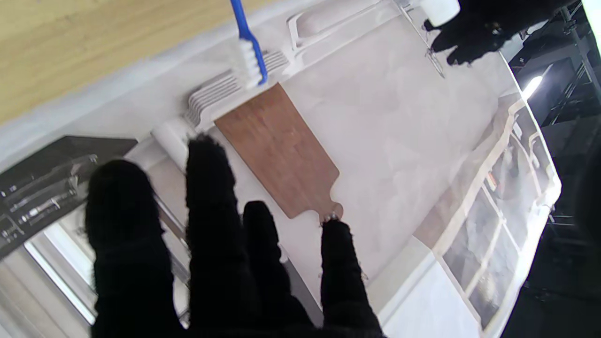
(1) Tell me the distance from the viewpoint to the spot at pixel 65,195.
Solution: about 40.5 cm
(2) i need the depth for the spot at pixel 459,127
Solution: about 76.1 cm
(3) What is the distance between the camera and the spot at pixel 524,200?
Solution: about 85.7 cm
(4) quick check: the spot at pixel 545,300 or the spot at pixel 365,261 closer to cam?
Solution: the spot at pixel 365,261
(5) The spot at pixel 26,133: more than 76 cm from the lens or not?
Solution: no
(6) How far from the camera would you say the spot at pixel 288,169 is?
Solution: about 53.1 cm
